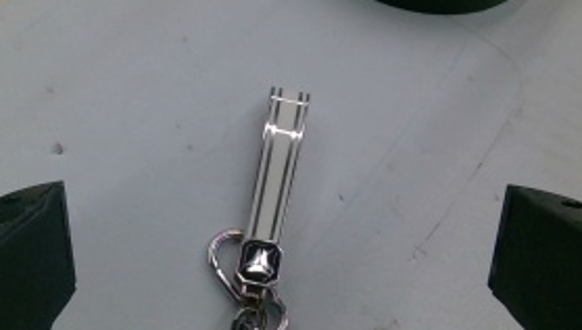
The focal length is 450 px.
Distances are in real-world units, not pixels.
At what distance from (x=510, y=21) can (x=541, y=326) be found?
0.728ft

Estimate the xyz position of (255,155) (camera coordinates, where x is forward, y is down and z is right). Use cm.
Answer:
(20.5, -0.4, -1.7)

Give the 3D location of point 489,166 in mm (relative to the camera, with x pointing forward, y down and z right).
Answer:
(222, 1, 91)

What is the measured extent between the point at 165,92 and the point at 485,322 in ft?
0.556

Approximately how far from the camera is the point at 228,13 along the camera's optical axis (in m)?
0.241

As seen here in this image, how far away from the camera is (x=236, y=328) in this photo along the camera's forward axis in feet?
0.535

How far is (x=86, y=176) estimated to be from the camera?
18.8 cm

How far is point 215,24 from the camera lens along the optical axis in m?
0.236

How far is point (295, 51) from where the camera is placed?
0.774ft

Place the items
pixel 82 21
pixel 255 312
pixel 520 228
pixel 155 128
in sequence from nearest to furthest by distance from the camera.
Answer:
pixel 520 228, pixel 255 312, pixel 155 128, pixel 82 21

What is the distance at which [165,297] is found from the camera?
17.1 centimetres

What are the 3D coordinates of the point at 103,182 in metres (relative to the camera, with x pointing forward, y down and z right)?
(0.188, 0.008, -0.081)

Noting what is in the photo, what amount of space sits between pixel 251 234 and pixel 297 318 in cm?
3.7

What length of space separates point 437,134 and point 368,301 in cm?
8.9

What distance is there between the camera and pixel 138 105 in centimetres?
20.7

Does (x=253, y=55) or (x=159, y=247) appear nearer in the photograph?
(x=159, y=247)

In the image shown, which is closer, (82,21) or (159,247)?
(159,247)

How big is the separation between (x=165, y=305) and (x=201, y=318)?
0.58 inches

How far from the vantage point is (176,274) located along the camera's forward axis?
17.6cm

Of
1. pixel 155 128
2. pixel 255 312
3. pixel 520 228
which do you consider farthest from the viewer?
pixel 155 128

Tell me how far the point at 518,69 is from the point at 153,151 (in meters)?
0.192

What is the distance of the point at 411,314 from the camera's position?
0.184 metres

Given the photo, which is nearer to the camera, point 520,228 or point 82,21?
point 520,228
